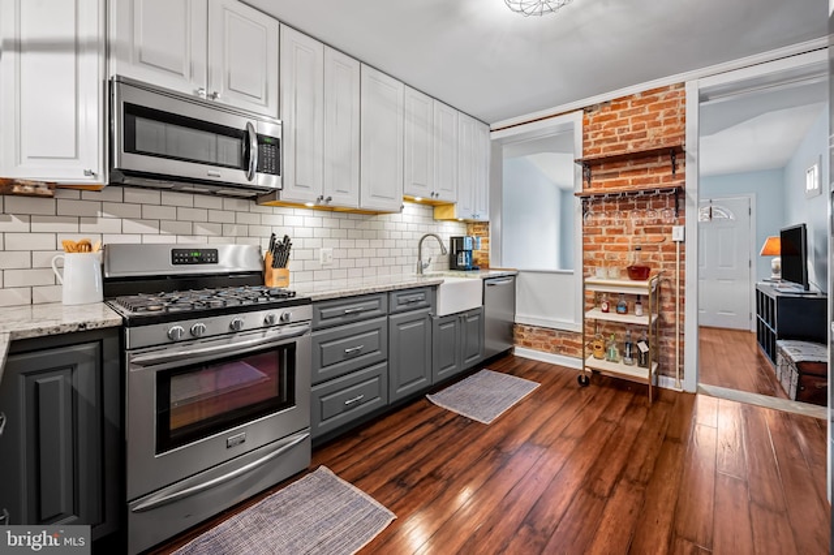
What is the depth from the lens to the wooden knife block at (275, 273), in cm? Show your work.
Opposite edges: (268, 251), (268, 287)
Real span across the line of sight: about 22.8 cm
Span in pixels = 287 - 251 = 36 px
Focal length: about 390 px
Distance from the camera = focal length * real span / span in pixels = 390 * 22.8 / 36 = 247.0 cm
